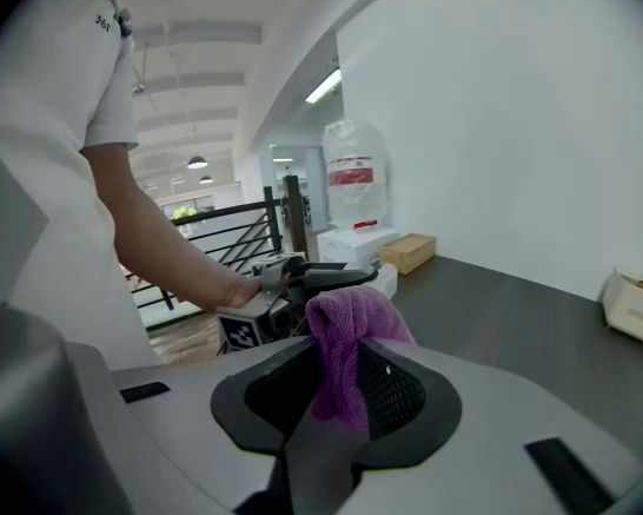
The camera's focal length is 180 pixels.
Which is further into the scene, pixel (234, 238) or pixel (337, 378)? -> pixel (234, 238)
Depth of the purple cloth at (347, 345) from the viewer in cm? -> 10.0
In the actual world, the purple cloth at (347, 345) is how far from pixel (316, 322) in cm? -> 2.4
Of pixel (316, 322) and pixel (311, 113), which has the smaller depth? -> pixel (316, 322)
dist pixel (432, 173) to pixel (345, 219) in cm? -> 39.1
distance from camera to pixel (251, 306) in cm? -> 17.6
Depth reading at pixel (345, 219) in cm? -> 71.2
